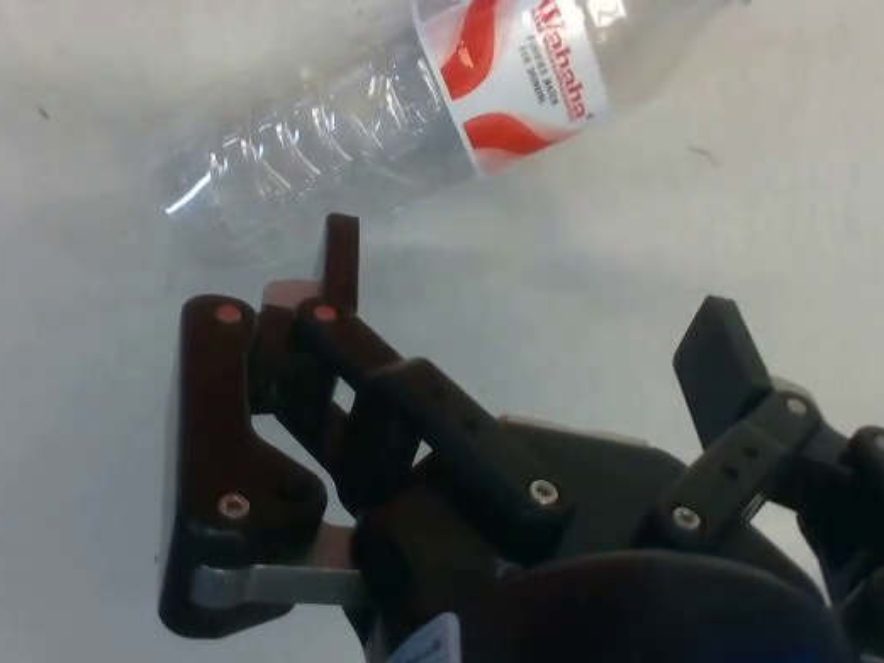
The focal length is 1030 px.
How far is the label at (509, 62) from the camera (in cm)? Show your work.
True size: about 4.7 cm
Edges: (443, 89), (586, 31)
Apparent size = sqrt((586 - 443)^2 + (89 - 31)^2) = 154 px
Distance from the camera = focal length * true size / apparent size = 1030 * 4.7 / 154 = 31.4 cm
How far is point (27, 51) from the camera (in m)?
0.380
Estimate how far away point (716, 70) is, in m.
0.394
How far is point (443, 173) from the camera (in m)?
0.365
